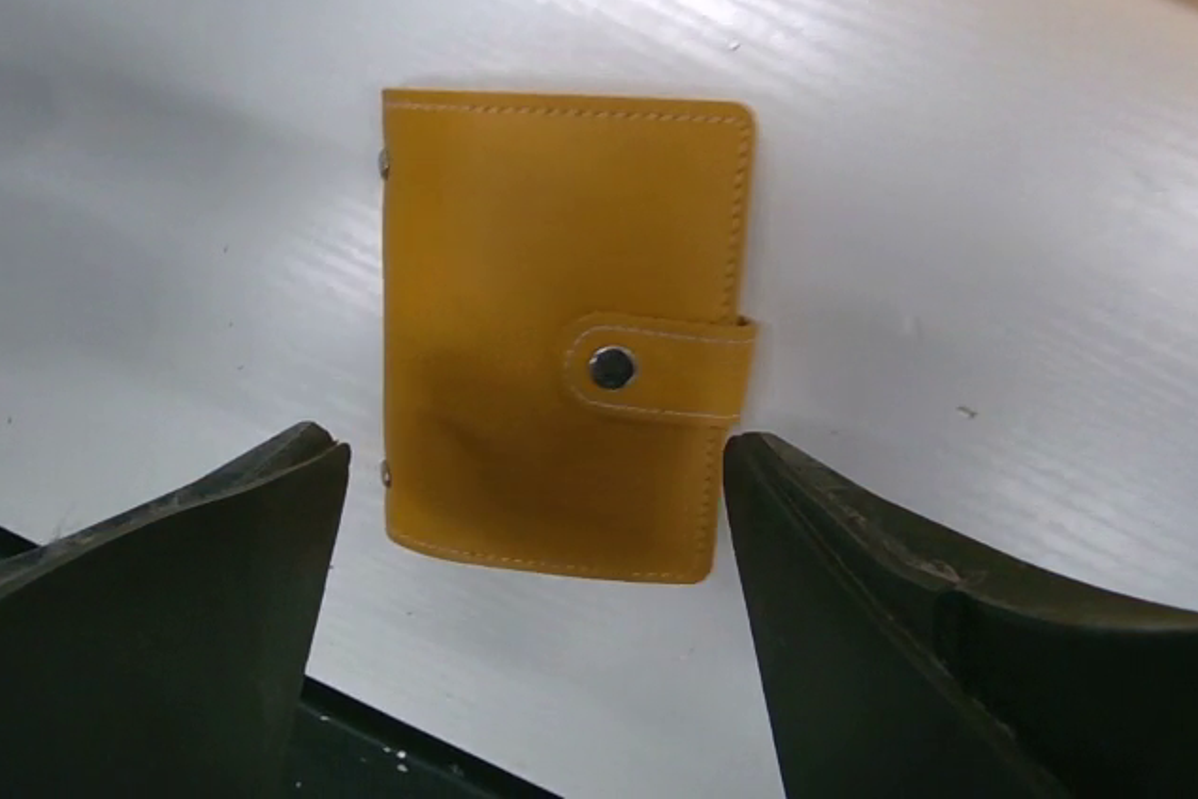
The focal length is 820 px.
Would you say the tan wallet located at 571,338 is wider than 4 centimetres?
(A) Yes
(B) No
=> A
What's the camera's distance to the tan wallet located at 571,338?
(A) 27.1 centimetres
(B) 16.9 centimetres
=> B
